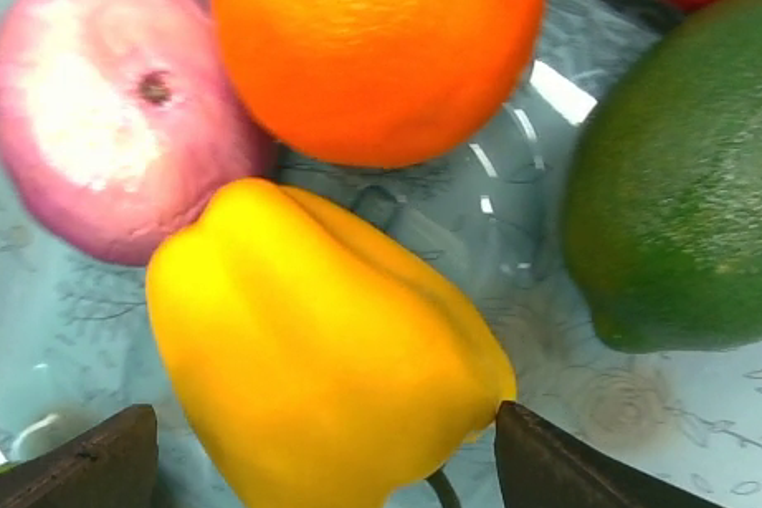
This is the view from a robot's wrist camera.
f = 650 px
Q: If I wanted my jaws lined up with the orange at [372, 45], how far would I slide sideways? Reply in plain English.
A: I'd say 9 mm right.
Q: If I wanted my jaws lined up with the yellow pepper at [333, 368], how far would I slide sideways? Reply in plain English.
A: I'd say 2 mm right.
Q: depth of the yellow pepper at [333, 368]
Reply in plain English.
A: It's about 135 mm away.
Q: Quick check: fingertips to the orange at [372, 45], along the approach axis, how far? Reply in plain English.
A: That'd be 40 mm.
